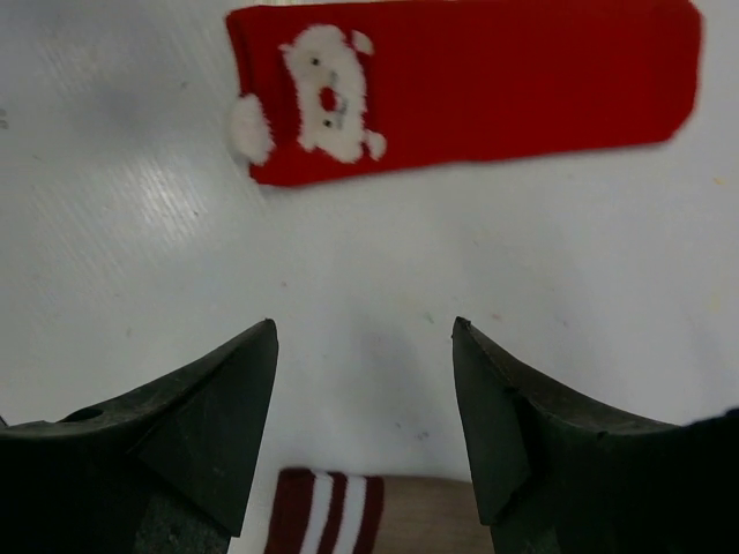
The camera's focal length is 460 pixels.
**Question:** need to line the fingers up with the white tuft @ 252,141, which way, left or right? Use a full sentence.
**Answer:** Aligning the TCP with the white tuft @ 252,141 requires a shift to the left.

**Question:** Which of the bright red fabric sock @ 358,89 and the tan sock @ 325,513 has the smaller distance to the fingertips? Use a full sentence.
**Answer:** Between the bright red fabric sock @ 358,89 and the tan sock @ 325,513, the closer to the fingers is the bright red fabric sock.

**Question:** how far ahead along the gripper direction is the white tuft @ 252,141
[centimeters] Use a full sentence.
**Answer:** Along the gripper's pointing direction, the white tuft @ 252,141 lies ahead of the fingertips by 10 centimeters.

